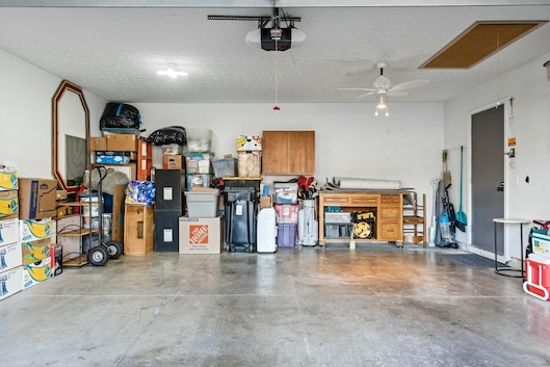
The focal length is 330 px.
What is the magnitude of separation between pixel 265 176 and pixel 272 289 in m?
3.38

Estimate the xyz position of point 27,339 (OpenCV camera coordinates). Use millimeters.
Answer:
(-1967, 1241, 2626)

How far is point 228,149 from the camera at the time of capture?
693 centimetres

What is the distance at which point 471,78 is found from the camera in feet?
17.4

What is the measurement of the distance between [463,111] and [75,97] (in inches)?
272

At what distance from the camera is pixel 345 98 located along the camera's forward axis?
21.4 feet

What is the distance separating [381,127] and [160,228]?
4.82 metres

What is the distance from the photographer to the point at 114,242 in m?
5.44

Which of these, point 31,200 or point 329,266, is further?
point 329,266

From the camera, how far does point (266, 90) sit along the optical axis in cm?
603

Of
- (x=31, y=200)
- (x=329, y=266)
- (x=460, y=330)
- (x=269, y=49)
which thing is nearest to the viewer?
(x=460, y=330)

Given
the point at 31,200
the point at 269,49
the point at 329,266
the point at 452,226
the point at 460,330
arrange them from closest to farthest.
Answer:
1. the point at 460,330
2. the point at 269,49
3. the point at 31,200
4. the point at 329,266
5. the point at 452,226

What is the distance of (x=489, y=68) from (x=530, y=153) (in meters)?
1.35

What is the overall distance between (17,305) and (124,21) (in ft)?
10.2

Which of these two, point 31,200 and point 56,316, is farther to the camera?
point 31,200

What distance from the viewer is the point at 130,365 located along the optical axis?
7.35 feet

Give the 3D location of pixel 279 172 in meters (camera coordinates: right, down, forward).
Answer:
(0.08, -0.22, 6.60)

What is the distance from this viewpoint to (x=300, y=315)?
3.07 metres

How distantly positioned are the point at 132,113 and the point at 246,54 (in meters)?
3.41

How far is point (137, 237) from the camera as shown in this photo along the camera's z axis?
227 inches

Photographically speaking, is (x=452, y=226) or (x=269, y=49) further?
(x=452, y=226)

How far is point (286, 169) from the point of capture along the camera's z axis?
661cm

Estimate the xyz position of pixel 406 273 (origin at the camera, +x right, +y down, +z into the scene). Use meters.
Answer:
(1.79, 1.24, 4.53)
